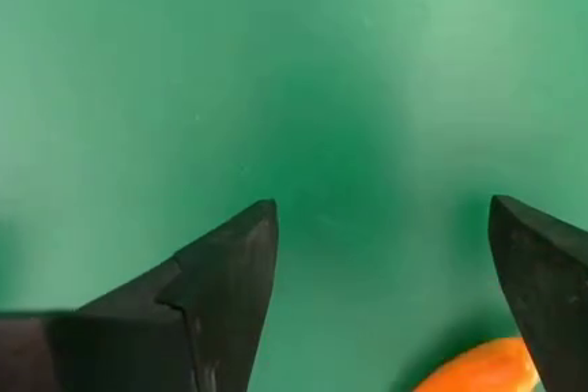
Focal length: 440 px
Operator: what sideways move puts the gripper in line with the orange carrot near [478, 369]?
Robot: 26 millimetres right
